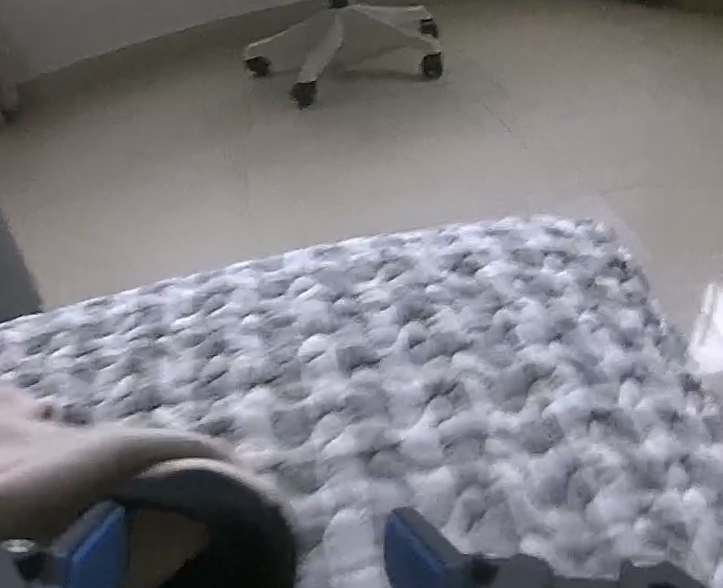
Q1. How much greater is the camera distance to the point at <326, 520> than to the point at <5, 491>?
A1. 10.8 centimetres

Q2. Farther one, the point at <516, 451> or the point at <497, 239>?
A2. the point at <497, 239>

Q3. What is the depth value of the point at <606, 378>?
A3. 28.9 centimetres

